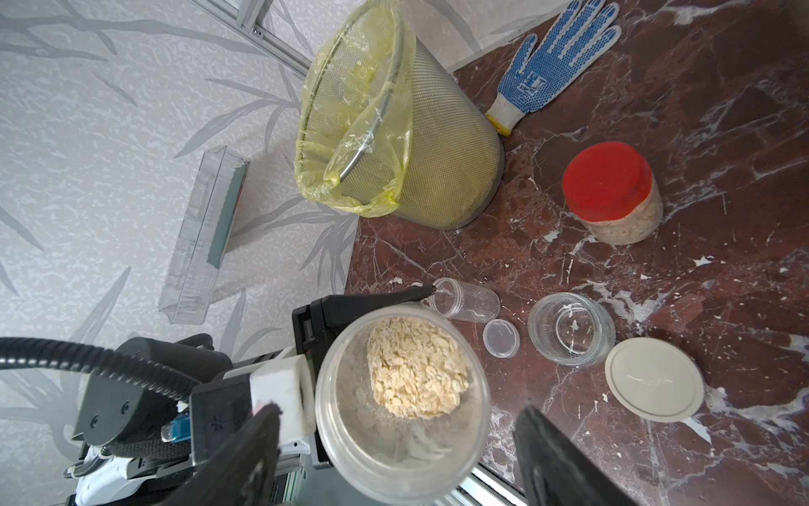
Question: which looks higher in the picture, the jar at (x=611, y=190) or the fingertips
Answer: the jar at (x=611, y=190)

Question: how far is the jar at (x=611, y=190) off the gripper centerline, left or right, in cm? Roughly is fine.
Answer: 20 centimeters to the right

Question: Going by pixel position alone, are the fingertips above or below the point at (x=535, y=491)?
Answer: above

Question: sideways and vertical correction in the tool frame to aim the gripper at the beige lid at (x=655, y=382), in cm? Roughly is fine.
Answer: 27 centimeters to the right and 16 centimeters down

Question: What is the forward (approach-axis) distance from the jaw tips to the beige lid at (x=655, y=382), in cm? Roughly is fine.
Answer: about 15 centimeters

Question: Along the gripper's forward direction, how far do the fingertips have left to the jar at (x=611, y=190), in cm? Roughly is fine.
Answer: about 20 centimeters

